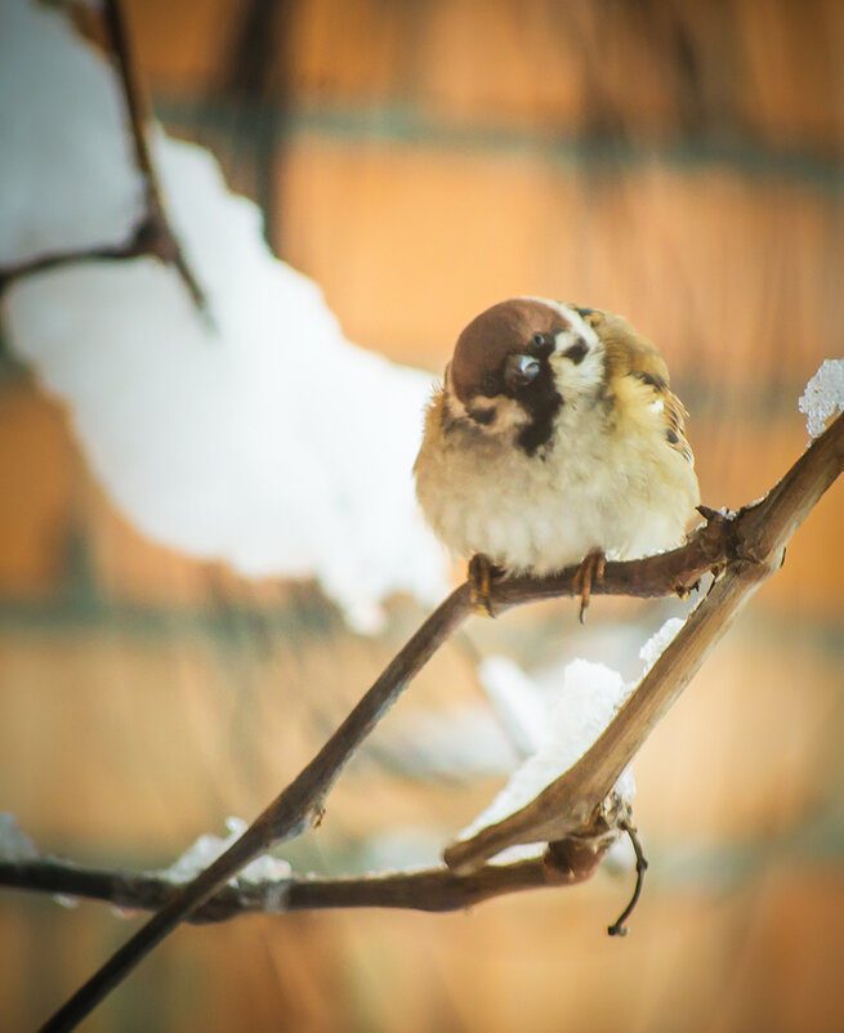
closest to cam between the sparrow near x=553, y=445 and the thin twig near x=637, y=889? The thin twig.
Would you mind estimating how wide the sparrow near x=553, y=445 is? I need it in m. 0.069 meters.
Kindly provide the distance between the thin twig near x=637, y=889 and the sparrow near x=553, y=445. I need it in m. 0.108 meters.
